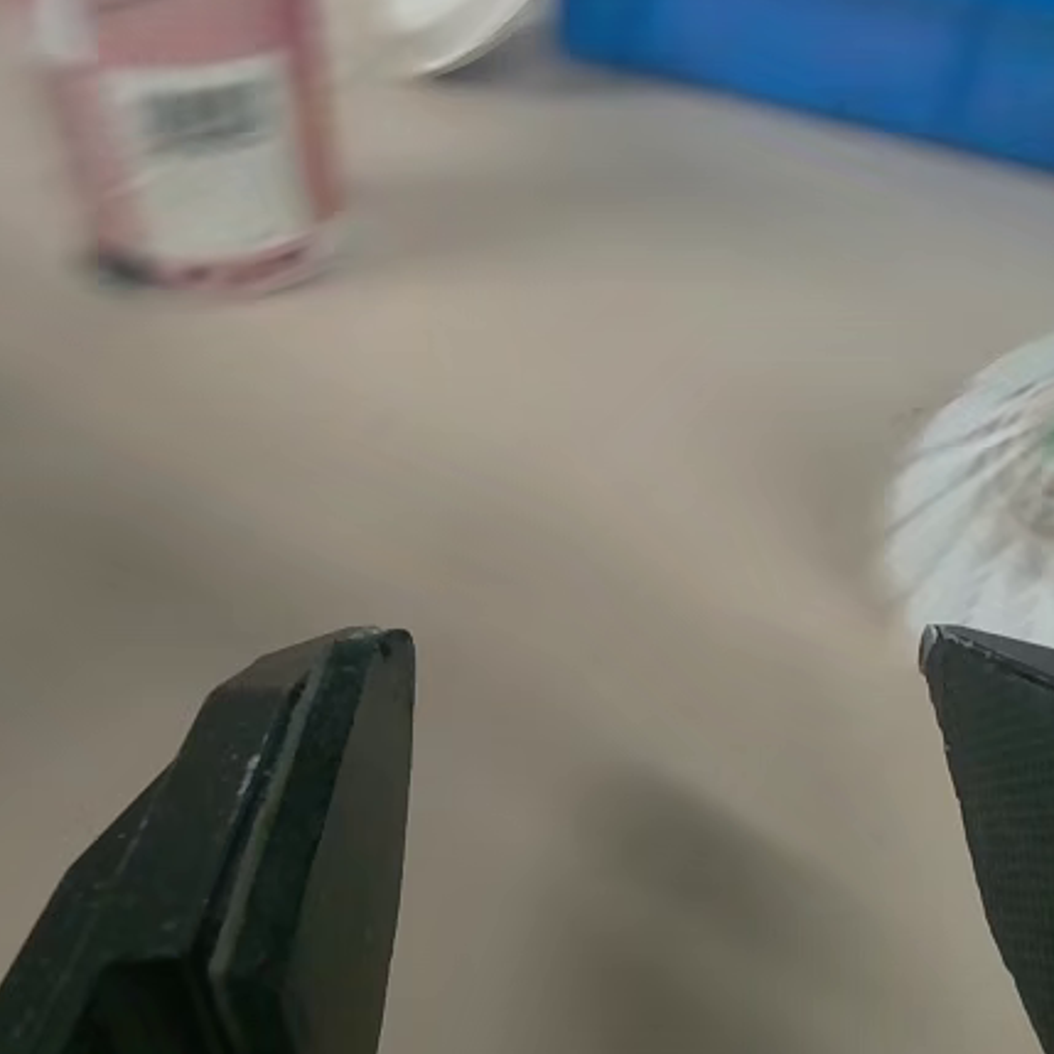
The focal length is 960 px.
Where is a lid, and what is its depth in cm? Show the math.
Position in the image: (441, 23)
Edges: (384, 25), (519, 25)
Apparent span = 519 - 384 = 135 px
Physical span ≈ 4.9 cm
Distance from the camera = focal length · physical span / apparent span = 960 · 4.9 / 135 = 34.8 cm
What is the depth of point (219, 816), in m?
0.063
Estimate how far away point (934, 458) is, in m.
0.182
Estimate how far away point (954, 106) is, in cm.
31.9
